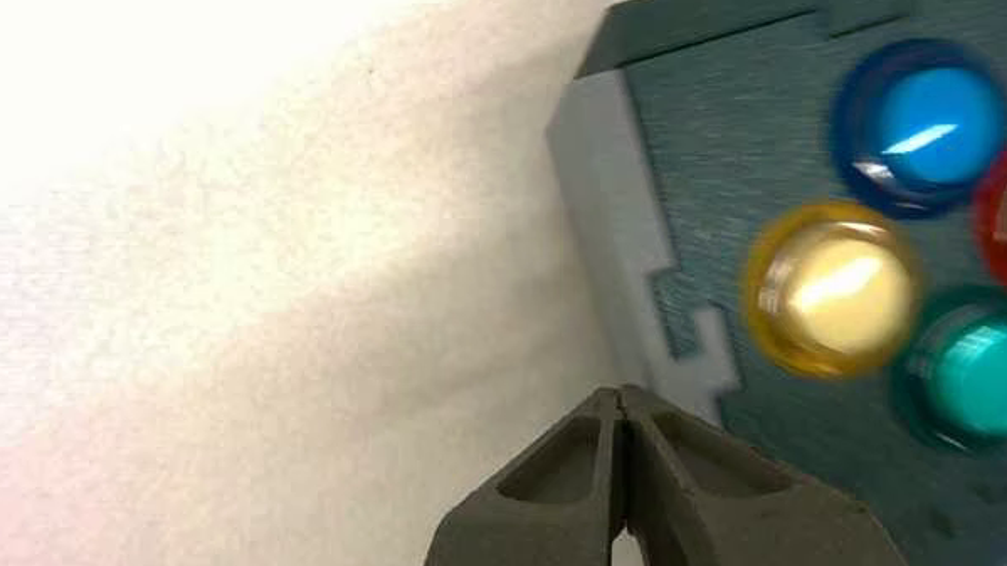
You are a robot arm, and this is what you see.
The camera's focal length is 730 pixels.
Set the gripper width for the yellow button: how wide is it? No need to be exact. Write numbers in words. three centimetres
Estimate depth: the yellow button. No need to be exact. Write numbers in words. fourteen centimetres
